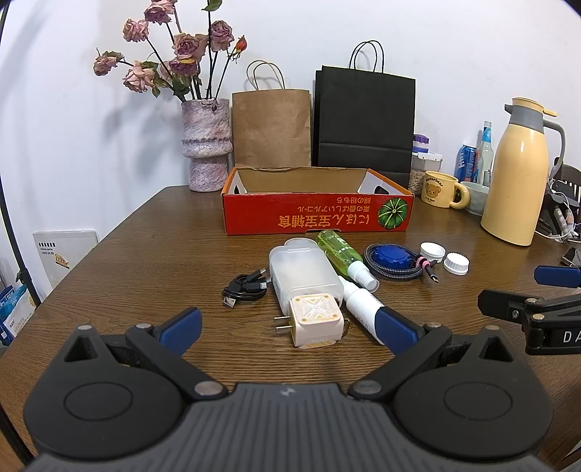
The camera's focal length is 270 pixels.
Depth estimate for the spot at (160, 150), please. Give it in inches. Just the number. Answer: 28.5
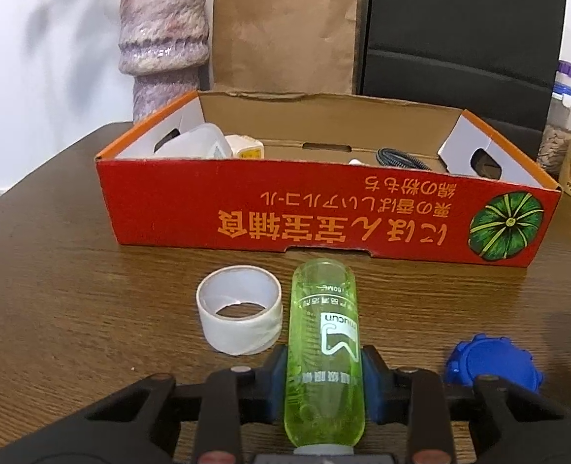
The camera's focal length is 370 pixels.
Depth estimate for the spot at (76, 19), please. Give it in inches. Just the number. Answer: 20.5
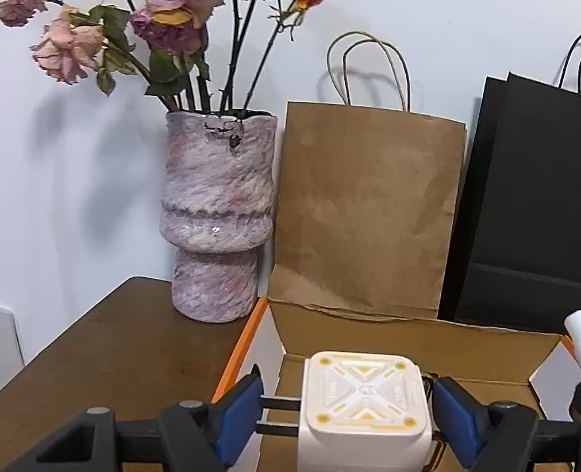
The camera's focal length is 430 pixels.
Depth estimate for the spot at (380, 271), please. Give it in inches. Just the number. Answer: 18.7
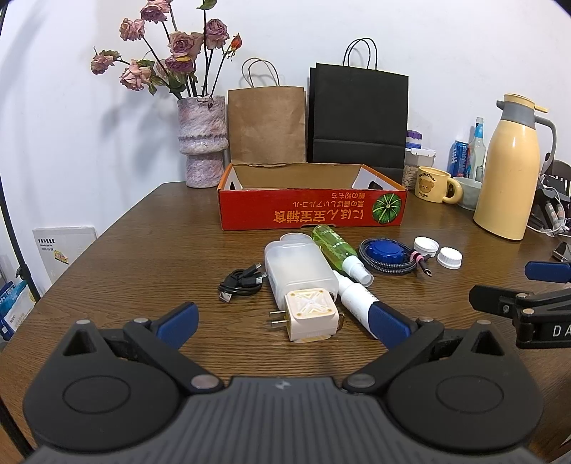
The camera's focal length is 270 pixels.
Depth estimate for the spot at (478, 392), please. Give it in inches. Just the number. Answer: 1.7
